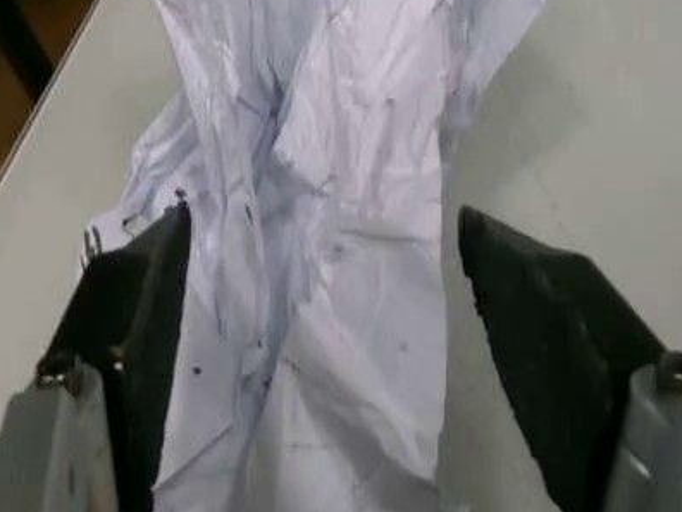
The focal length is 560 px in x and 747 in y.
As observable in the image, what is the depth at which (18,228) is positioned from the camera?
0.186 m

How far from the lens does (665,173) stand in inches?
6.07

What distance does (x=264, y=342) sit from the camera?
121mm

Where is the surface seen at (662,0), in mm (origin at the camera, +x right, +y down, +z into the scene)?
(96, -58, 180)

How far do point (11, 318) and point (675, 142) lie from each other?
0.199m

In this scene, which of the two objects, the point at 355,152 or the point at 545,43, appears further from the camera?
the point at 545,43

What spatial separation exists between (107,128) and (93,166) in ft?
0.046

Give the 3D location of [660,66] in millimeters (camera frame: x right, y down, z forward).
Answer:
(90, -40, 169)

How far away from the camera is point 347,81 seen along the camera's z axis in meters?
0.124

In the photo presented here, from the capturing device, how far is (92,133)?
0.660 feet

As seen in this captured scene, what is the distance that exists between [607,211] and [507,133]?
0.031 meters

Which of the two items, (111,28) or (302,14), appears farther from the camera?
(111,28)

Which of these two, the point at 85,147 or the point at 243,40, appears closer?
the point at 243,40

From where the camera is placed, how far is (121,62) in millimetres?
216

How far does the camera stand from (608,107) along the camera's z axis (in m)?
0.166

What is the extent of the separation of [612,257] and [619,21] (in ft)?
0.213

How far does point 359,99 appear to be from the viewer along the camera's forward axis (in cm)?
12.4
